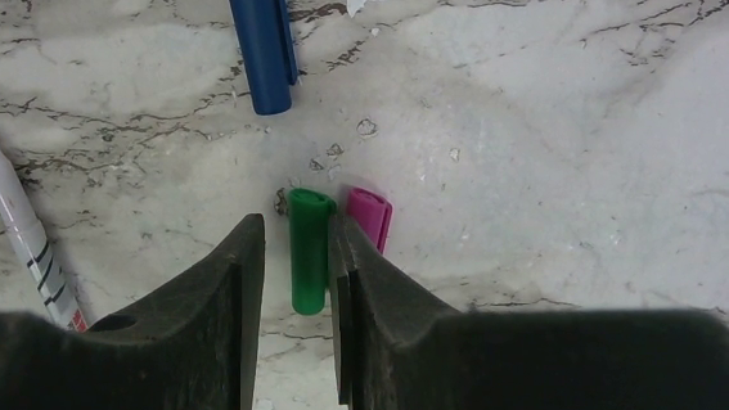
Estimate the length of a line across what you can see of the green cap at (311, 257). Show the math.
Physical span: about 4.1 cm
Edges: (311, 190), (311, 315)
Apparent span = 315 - 190 = 125 px
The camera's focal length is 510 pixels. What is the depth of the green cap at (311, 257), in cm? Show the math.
Depth = focal length * physical span / apparent span = 510 * 4.1 / 125 = 16.7 cm
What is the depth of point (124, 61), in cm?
14.5
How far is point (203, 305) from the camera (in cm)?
8.1
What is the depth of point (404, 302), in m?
0.082
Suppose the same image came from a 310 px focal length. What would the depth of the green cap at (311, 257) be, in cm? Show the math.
Depth = focal length * physical span / apparent span = 310 * 4.1 / 125 = 10.2 cm
